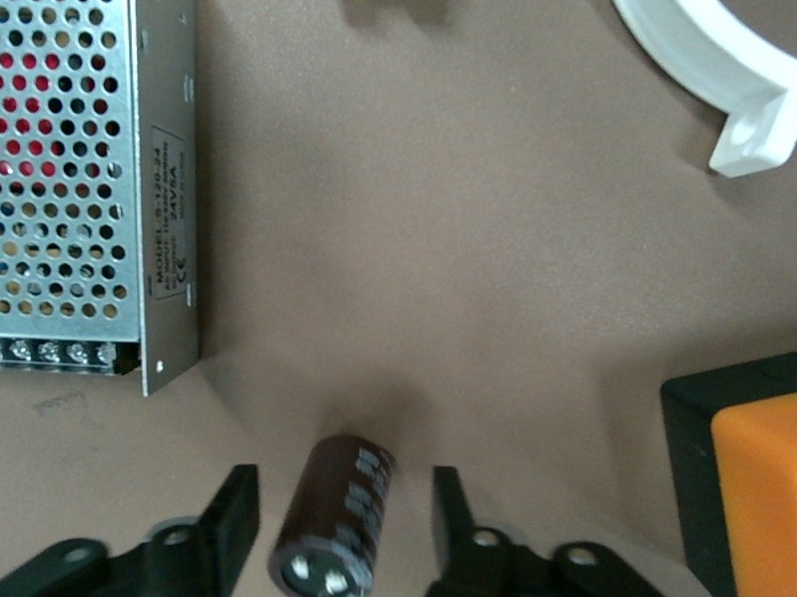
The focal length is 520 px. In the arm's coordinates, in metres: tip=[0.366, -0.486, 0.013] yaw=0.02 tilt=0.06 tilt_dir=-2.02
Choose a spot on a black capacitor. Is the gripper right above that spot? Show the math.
Black capacitor: at (325, 551)
Spot straight below the gripper: (343, 515)
Gap right in the picture ≈ 0.000 m
Gap up in the picture ≈ 0.012 m (as if seen from straight overhead; perspective puts the point's pixel below the landing spot)
Picture right, in the arm's axes = (cos(yaw), sin(yaw)) = (cos(0.02), sin(0.02)) = (1.000, 0.020)
Picture up, in the arm's axes = (-sin(yaw), cos(yaw)) = (-0.020, 1.000)
Move = gap right × picture right + gap up × picture up = 0.000 × (1.000, 0.020) + 0.012 × (-0.020, 1.000) = (0.000, 0.012) m
New position = tip + move = (0.366, -0.486) + (0.000, 0.012) = (0.366, -0.474) m
Distance to move = √(0.000² + 0.012²) = 0.012 m
Lined up (within 0.02 m)? 0.012 < 0.02, so yes
